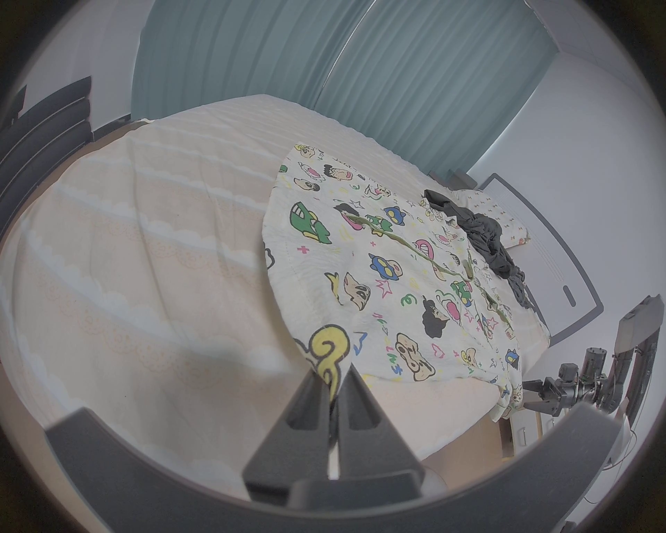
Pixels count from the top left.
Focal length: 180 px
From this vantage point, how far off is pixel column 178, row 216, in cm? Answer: Somewhere near 13.3 centimeters.
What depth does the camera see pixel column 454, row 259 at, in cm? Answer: The depth is 35.2 centimeters.
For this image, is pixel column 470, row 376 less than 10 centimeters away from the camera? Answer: No.
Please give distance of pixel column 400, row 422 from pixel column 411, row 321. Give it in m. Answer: approx 0.102 meters
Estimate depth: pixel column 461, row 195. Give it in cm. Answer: That's 123.5 centimeters.
